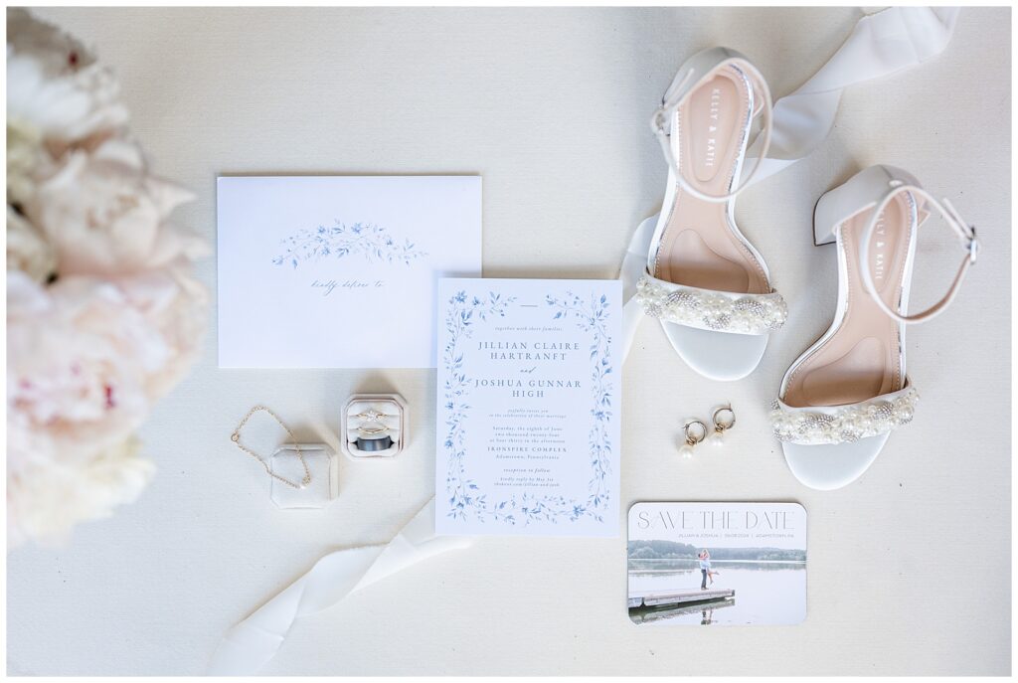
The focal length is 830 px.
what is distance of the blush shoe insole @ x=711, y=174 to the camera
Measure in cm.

56

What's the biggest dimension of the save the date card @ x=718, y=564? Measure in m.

0.12

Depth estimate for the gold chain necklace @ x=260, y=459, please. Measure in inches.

23

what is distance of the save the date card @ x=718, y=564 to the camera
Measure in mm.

578

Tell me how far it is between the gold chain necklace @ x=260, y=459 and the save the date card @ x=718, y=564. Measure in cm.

33

